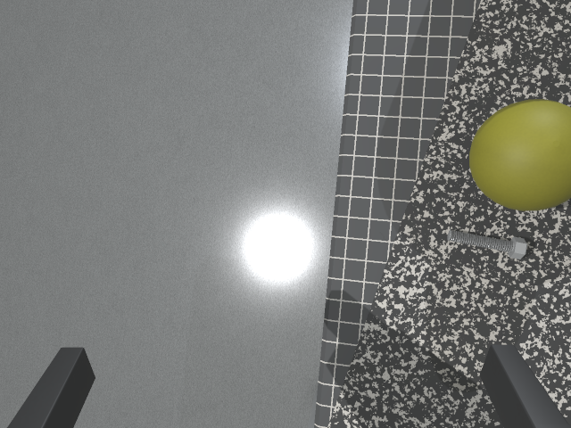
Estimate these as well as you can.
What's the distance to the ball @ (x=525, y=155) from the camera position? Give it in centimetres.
I'd say 14.5 centimetres.

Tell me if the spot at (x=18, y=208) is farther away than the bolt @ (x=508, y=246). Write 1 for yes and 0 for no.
1

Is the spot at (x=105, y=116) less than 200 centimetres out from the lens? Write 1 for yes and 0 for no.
1

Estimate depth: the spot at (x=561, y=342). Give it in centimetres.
17.7 centimetres, roughly.

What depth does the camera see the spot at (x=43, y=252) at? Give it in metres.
That's 1.234 metres.

